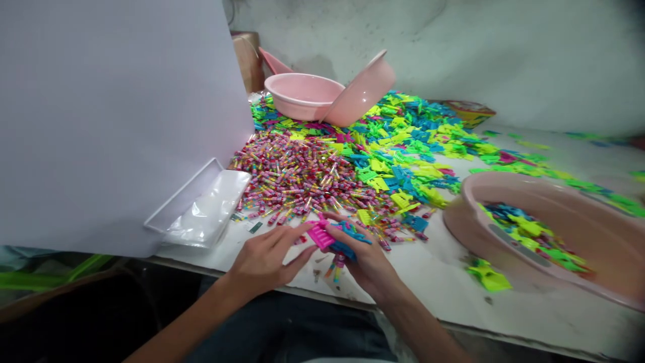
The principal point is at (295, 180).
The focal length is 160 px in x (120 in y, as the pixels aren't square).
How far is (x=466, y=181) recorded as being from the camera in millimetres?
370

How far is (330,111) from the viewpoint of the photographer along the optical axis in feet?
1.76

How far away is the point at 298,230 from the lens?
0.22 meters

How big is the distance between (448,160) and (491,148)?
8.34 inches

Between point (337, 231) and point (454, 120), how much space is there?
39.34 inches

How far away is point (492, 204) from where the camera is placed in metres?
0.47

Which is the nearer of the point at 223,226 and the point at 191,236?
the point at 191,236

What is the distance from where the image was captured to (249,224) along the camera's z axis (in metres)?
0.38

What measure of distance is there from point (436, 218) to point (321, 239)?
387 mm

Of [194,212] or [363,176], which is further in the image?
[363,176]

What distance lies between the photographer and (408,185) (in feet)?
1.49

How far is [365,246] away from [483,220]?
0.26 meters

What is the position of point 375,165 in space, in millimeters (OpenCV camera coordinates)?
(244, -62, 487)

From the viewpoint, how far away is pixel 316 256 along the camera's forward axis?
13.09 inches

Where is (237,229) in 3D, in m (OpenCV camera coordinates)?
(-0.134, 0.151, 0.368)

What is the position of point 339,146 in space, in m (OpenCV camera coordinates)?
(0.139, -0.144, 0.510)

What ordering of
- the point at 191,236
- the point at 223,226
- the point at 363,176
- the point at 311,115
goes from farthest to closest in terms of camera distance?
the point at 311,115
the point at 363,176
the point at 223,226
the point at 191,236

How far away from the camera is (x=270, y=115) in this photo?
0.71m

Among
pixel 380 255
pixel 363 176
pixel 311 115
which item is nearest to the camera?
pixel 380 255

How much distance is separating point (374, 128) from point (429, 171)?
319 mm

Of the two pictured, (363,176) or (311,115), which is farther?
(311,115)

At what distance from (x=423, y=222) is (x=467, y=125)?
0.91 meters

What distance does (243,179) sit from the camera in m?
0.44
